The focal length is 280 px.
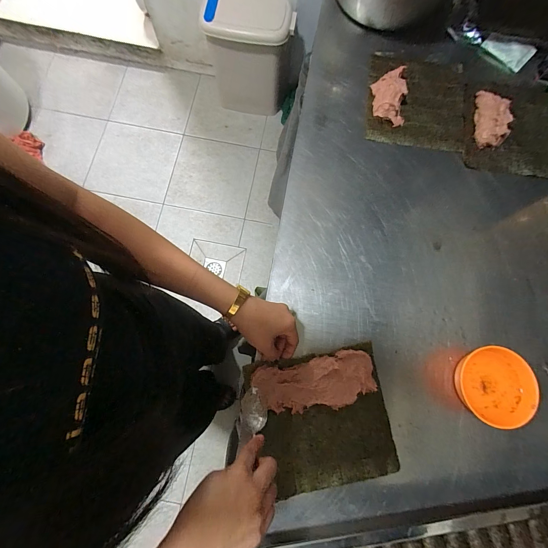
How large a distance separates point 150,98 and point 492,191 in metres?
1.590

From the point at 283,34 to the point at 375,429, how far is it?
1.345m

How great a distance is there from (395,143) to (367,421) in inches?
18.82

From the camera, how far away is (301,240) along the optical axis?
18.98 inches

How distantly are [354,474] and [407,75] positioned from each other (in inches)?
26.89

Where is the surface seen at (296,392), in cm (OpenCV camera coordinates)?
(3.3, 17.1, 41.1)

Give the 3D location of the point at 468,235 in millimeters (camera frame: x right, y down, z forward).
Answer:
(333, -66, 488)

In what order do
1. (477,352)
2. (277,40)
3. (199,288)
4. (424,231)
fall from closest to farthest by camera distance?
1. (199,288)
2. (477,352)
3. (424,231)
4. (277,40)

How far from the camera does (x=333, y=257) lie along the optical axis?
0.476m

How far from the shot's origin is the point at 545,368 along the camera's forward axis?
1.429 feet

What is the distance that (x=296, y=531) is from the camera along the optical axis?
383 mm

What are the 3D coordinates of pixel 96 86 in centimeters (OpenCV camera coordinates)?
(-93.3, -98.2, 149.0)

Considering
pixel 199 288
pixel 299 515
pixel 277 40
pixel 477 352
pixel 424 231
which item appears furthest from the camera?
pixel 277 40

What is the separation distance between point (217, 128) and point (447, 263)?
1.321m

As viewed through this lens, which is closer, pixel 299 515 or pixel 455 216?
pixel 299 515

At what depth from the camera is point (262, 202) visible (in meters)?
1.361

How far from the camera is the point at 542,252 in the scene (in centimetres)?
48.9

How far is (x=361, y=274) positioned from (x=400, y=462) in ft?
0.919

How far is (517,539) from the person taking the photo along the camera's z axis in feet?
1.191

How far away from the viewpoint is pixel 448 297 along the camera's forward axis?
1.528 feet

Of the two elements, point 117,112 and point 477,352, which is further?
point 117,112

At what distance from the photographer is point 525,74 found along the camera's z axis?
562mm
